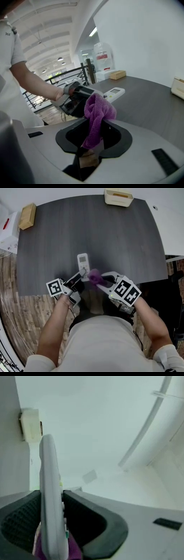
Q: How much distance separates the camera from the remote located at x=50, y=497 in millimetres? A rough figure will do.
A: 102 mm
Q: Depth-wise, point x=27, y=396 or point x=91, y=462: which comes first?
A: point x=27, y=396
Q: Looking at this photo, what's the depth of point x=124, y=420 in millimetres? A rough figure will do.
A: 1065 mm
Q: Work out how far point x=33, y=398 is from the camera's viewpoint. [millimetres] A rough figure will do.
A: 513 mm
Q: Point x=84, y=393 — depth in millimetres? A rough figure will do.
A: 649 mm
